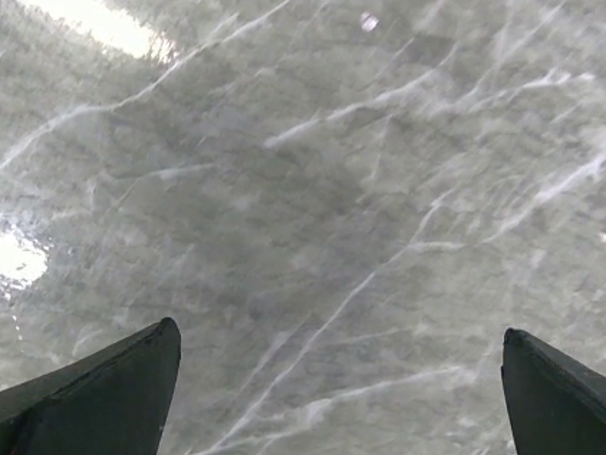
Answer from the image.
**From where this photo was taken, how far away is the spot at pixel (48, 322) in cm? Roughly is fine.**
23 cm

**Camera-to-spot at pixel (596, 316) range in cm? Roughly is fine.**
31 cm

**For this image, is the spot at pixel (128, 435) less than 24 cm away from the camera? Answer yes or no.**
yes

